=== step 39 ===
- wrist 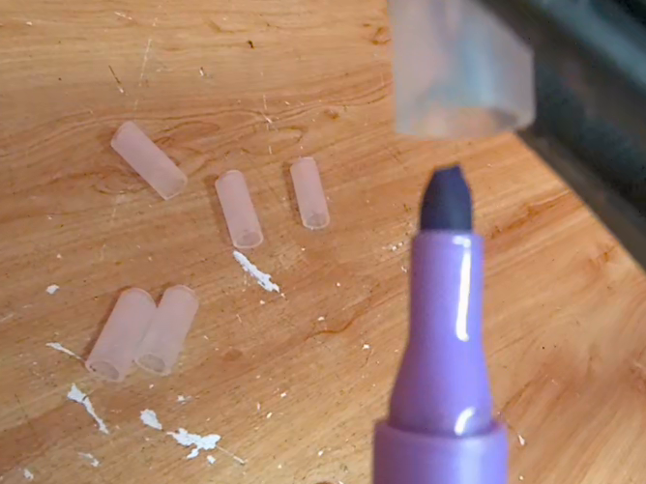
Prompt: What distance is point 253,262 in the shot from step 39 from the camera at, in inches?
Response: 13.5 inches

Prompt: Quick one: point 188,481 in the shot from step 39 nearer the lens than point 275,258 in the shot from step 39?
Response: yep

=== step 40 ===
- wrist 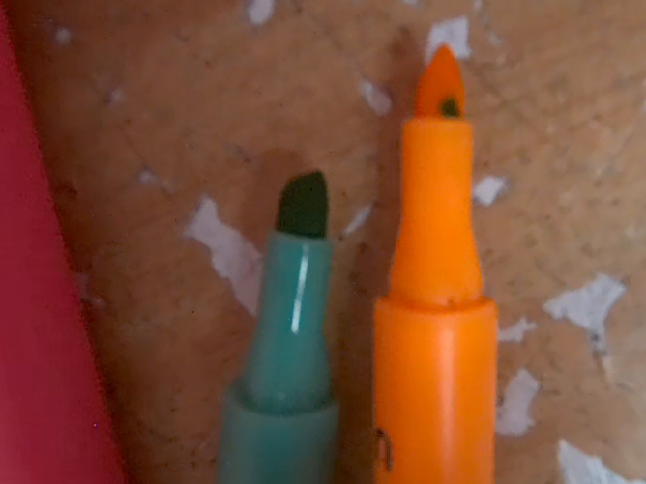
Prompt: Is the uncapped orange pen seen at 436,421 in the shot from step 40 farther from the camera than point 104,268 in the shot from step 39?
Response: nope

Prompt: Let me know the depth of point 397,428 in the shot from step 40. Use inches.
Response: 2.9 inches

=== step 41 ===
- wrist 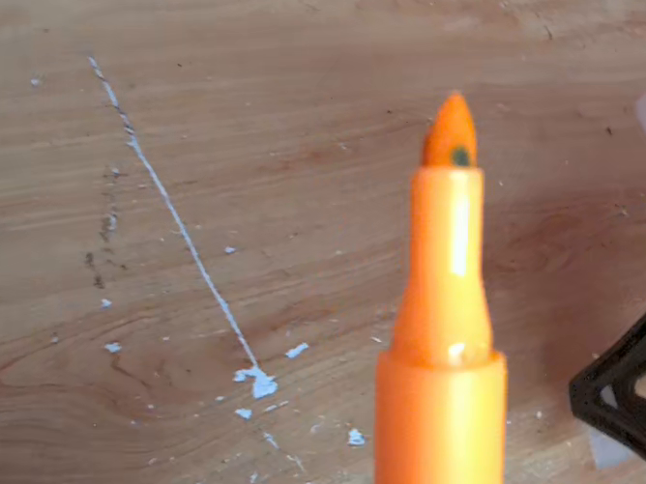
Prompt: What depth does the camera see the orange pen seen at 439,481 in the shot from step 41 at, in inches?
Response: 2.6 inches

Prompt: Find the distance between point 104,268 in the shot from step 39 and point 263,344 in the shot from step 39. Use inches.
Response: 3.0 inches

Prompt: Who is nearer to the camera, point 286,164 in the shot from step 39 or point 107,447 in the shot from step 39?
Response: point 107,447 in the shot from step 39

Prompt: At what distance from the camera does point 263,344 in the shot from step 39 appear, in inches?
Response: 12.5 inches

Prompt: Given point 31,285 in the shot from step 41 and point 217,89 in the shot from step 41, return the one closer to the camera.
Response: point 31,285 in the shot from step 41

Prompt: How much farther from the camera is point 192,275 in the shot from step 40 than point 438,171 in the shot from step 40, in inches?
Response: 0.8 inches

